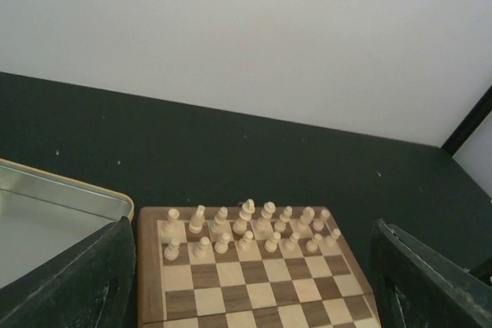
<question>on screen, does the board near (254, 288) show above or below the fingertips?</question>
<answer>below</answer>
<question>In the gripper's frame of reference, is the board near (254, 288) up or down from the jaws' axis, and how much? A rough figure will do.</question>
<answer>down by 26 cm</answer>
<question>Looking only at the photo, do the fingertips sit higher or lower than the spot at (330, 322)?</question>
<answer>higher</answer>
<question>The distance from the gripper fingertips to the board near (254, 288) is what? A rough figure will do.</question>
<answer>approximately 33 cm</answer>
